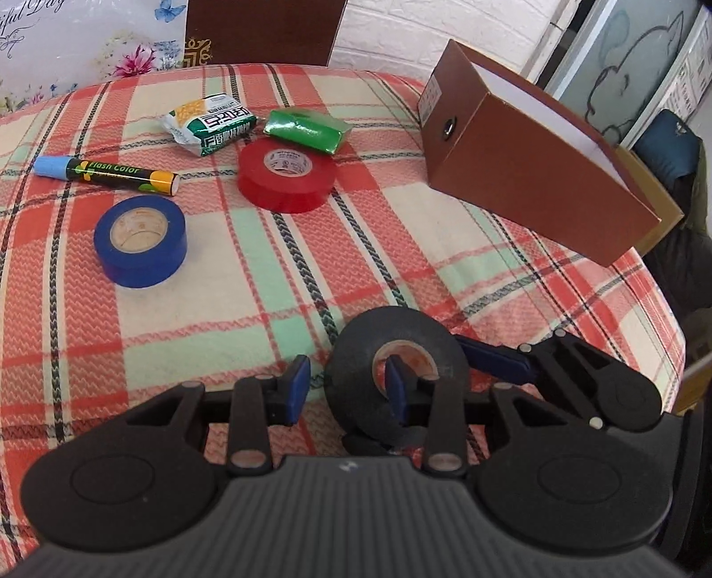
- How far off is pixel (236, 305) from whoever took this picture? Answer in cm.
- 16.0 centimeters.
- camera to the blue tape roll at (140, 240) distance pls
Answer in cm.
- 14.9 centimeters.
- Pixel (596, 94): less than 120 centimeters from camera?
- Yes.
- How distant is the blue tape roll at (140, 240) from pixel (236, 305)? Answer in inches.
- 2.5 inches.
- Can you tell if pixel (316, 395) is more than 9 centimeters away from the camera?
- Yes.
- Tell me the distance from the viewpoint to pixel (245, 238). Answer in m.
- 0.185 meters.
